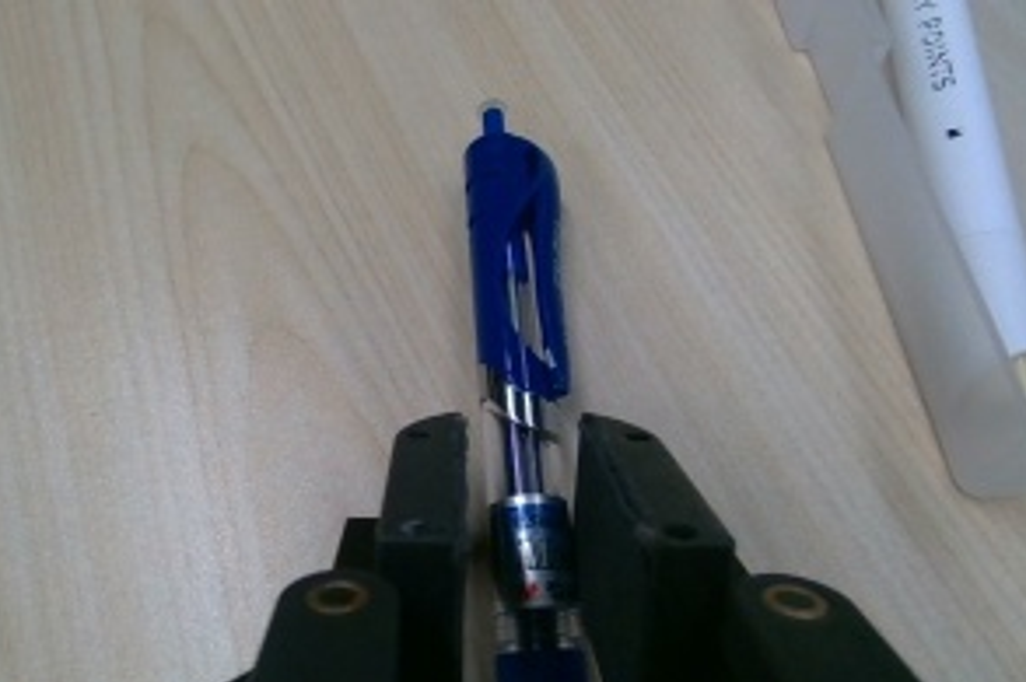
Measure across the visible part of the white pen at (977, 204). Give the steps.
True size ≈ 1.0 cm
Edges: (943, 213), (1011, 196)
Apparent size = √((1011 - 943)² + (213 - 196)²) = 70 px
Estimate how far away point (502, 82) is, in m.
0.150
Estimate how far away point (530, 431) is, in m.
0.095
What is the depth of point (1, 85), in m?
0.155
